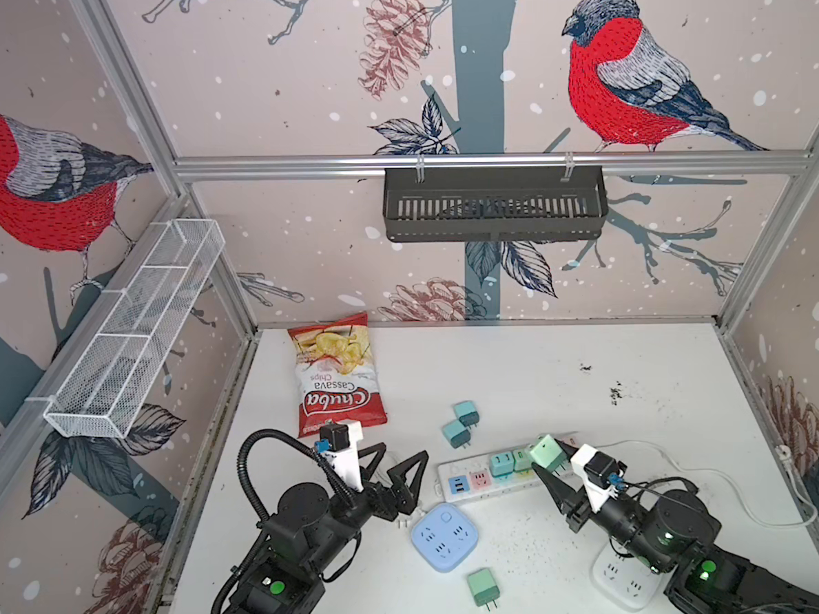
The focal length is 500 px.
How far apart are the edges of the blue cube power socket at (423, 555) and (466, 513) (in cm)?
10.3
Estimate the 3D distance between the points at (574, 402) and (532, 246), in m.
0.361
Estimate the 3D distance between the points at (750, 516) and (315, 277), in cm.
102.6
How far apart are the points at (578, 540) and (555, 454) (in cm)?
28.2
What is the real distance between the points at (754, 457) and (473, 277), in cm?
70.6
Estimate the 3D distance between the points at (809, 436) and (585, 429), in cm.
42.7
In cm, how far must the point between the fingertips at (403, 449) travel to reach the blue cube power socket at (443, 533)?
21.9
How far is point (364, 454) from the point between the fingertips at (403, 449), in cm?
5.9
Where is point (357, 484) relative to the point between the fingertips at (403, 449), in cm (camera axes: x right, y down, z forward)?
-5.0, 3.0, -8.8
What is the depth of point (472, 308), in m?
1.256
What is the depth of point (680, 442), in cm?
101.0
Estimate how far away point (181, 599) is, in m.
0.841
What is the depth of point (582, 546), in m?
0.882
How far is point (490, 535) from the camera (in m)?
0.897
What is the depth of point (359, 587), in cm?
84.8
